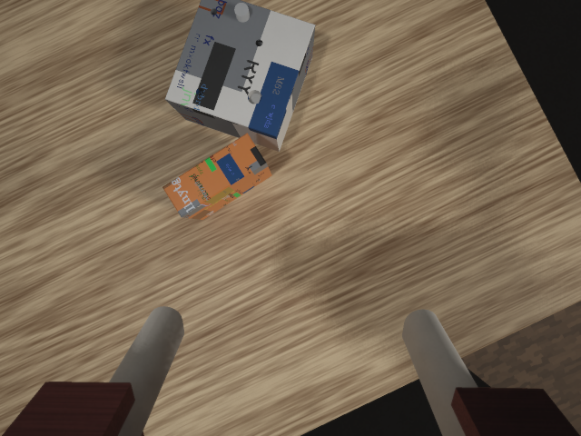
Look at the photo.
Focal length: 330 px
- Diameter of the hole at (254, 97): 0.9 centimetres
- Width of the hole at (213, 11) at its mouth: 0.4 centimetres
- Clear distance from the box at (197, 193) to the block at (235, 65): 0.5 centimetres
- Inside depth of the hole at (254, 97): 0.5 centimetres
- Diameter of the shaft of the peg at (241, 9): 0.9 centimetres
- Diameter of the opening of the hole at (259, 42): 0.5 centimetres
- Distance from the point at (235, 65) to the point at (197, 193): 8.7 centimetres
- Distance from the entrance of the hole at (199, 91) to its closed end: 0.5 centimetres
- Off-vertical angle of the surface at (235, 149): 90 deg
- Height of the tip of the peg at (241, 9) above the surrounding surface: 0.6 centimetres
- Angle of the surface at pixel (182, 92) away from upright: 90 deg
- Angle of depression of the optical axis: 88 deg
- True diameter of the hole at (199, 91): 0.5 centimetres
